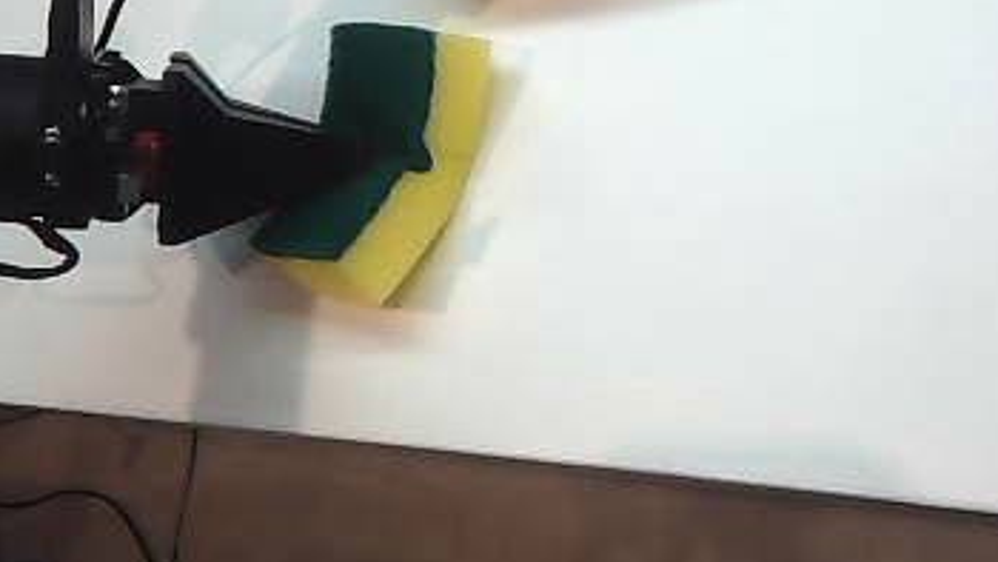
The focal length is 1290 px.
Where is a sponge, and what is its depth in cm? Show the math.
Location: (409, 89)
Edges: (327, 295), (428, 32)
Span in the image = √((428 - 327)² + (295 - 32)²) = 282 px
Actual span ≈ 10.3 cm
Distance = focal length × actual span / span in the image = 1290 × 10.3 / 282 = 47.1 cm
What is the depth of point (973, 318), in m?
0.336
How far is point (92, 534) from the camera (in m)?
1.862
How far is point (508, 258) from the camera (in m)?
0.440
